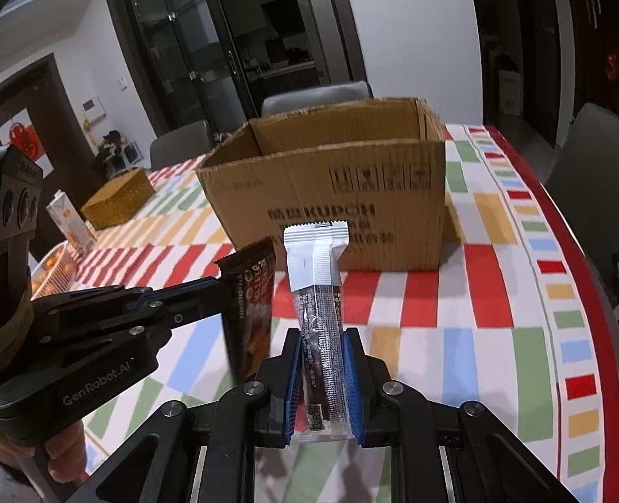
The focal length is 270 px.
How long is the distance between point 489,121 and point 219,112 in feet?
8.917

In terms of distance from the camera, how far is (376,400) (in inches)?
2.82

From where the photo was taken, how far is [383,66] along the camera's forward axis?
1.089 m

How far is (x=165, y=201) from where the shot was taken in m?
0.643

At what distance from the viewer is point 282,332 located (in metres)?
0.271

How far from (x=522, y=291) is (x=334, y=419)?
0.246 m

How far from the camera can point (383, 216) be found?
0.236 metres

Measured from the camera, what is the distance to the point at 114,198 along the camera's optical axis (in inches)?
23.40

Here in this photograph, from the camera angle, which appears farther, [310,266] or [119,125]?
[119,125]

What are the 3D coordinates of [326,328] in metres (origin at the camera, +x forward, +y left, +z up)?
(0.111, -0.007, -0.032)

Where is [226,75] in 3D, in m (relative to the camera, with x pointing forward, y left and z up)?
(1.433, 0.541, 1.126)

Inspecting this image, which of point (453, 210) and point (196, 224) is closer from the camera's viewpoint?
point (453, 210)

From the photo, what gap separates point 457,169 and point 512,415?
15.54 inches

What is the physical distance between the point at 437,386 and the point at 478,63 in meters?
1.439

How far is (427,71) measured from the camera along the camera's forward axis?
1.032m

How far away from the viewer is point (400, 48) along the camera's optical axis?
993mm

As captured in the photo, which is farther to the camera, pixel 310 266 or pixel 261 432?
pixel 310 266
